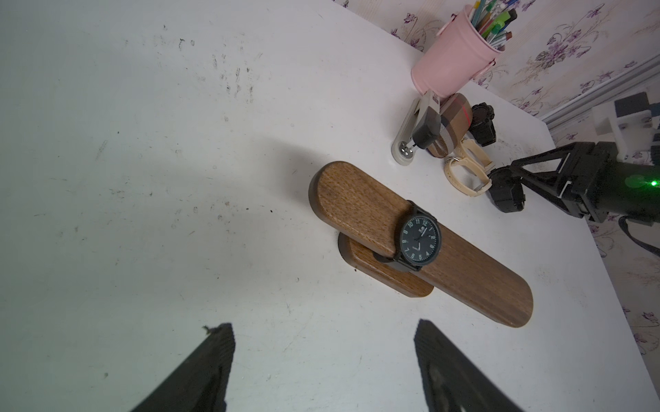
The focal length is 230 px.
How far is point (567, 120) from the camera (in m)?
0.683
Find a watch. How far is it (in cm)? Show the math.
Pixel: (418, 233)
Edges: (396, 232), (435, 258)
Apparent size = sqrt((435 - 396)^2 + (258 - 232)^2) = 47 px
Real size: about 4.1 cm
Distance = focal length * real size / apparent size = 230 * 4.1 / 47 = 20.1 cm
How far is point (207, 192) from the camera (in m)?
0.221
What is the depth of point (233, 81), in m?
0.275
